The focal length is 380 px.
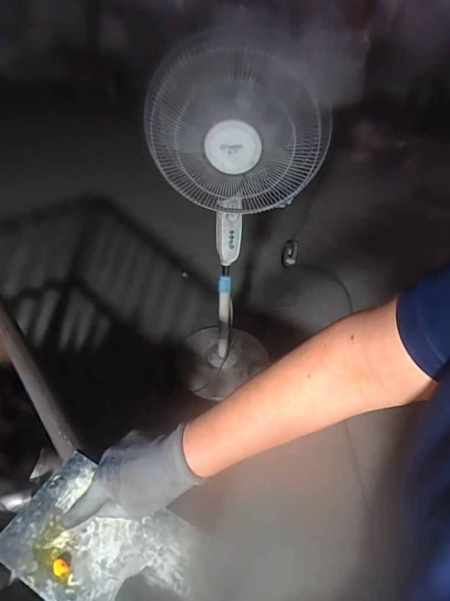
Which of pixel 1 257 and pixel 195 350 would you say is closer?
pixel 195 350

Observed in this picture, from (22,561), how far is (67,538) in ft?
0.138

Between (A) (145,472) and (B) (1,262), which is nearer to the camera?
(A) (145,472)

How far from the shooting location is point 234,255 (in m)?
1.201

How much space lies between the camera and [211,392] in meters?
1.418

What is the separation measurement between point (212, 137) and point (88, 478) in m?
0.687

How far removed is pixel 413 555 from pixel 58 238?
2.356 m

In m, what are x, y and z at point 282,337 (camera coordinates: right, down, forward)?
(0.257, 0.164, 1.700)

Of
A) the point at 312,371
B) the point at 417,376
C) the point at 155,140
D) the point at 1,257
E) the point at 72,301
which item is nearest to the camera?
the point at 417,376

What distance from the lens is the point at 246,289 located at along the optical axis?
1.802 m

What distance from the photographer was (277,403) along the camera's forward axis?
34.1cm

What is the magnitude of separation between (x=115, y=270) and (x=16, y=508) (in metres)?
1.471

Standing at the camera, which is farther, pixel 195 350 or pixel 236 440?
pixel 195 350

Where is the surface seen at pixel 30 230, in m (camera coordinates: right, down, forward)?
(-1.060, -0.381, 2.084)

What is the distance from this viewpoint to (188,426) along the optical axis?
14.69 inches

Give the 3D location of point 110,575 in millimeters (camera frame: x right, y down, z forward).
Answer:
(-109, 262, 365)

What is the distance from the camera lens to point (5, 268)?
2.020 m

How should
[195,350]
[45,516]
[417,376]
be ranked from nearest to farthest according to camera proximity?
[417,376], [45,516], [195,350]

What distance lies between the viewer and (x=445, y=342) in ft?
0.823

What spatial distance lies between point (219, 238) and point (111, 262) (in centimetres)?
96.1

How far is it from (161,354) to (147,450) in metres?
1.078

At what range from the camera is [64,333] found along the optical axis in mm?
1597

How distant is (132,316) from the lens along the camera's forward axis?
1.814m
